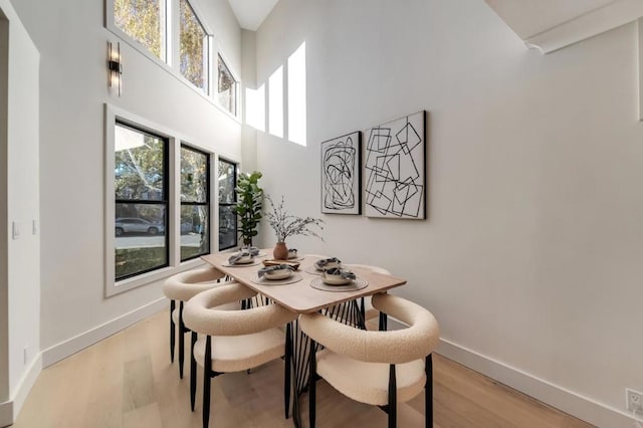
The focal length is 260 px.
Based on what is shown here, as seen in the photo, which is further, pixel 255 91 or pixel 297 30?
pixel 255 91

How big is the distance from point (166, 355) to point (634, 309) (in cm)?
330

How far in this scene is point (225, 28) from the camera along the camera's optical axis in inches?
199

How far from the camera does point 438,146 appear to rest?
7.66 feet

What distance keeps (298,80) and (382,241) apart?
2962 millimetres

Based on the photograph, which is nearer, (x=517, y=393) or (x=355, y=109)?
(x=517, y=393)

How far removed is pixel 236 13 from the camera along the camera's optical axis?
531cm

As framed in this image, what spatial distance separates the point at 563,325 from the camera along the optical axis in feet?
5.57

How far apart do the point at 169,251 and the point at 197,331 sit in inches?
107

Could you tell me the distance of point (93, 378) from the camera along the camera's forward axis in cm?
201

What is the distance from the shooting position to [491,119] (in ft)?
6.59

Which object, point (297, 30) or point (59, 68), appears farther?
point (297, 30)

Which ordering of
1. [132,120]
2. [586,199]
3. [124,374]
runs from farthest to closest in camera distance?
[132,120]
[124,374]
[586,199]

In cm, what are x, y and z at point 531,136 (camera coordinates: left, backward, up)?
(-144, -181, 53)

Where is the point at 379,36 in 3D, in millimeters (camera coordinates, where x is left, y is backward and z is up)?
(-624, -2848, 1916)

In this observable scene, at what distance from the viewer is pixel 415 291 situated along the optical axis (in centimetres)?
255

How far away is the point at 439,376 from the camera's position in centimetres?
204

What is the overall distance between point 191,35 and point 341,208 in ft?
12.1

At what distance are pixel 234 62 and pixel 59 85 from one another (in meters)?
3.72

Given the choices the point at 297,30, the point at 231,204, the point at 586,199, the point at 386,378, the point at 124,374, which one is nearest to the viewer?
the point at 386,378

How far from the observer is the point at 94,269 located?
2586mm

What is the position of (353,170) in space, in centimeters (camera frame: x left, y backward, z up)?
(-38, -316, 52)

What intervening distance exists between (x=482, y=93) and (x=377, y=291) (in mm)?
1736
